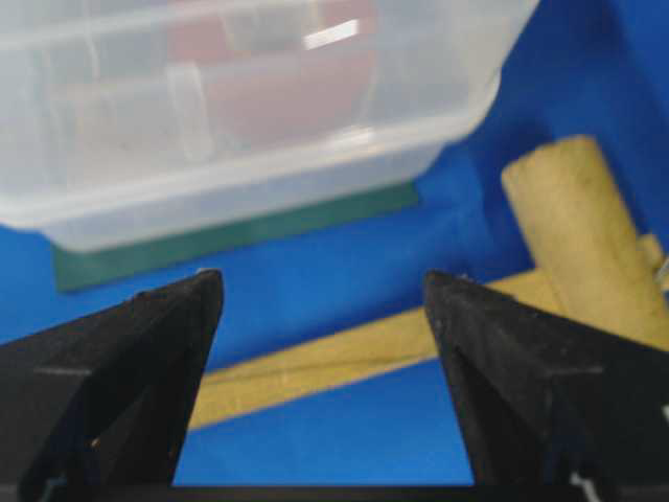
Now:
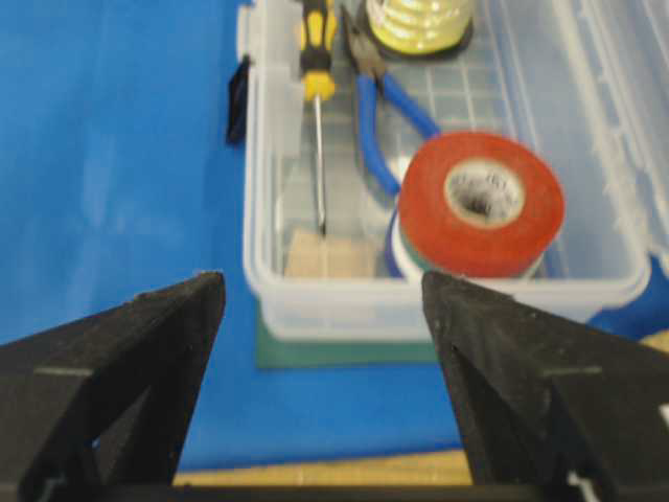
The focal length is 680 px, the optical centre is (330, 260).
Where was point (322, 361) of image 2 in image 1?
[143, 267]
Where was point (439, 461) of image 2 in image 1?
[289, 354]
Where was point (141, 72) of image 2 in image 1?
out of view
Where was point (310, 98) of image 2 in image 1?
out of view
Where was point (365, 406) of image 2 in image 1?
hidden
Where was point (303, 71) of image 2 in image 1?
out of view
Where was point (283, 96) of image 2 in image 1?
out of view
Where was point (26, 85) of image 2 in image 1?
out of view
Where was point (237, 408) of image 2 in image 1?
hidden
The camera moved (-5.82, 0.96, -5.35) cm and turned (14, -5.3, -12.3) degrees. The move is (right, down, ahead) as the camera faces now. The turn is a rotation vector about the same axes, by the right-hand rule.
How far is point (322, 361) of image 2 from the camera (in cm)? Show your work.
Match in image 1: (143, 267)
Lens distortion: small
Without the rotation = (143, 267) rotated by (-14, 5.3, 12.3) degrees = (190, 400)
Shift in x = 190 - 322 = -132 px
Pixels from centre = 190 - 330 = -140 px
Depth = (focal length · move right - pixels from centre · move ahead) / shift = (680 · (-5.82) - (-140) · (-5.35)) / (-132) = (-3957.6 - 749) / (-132) = -4706.6 / (-132) = 35.7 cm
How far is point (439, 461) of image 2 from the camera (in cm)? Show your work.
Match in image 1: (289, 354)
Lens distortion: small
Without the rotation = (289, 354) rotated by (-14, 5.3, 12.3) degrees = (312, 526)
Shift in x = 312 - 439 = -127 px
Pixels from centre = 312 - 330 = -18 px
Depth = (focal length · move right - pixels from centre · move ahead) / shift = (680 · (-5.82) - (-18) · (-5.35)) / (-127) = (-3957.6 - 96.3) / (-127) = -4053.9 / (-127) = 31.9 cm
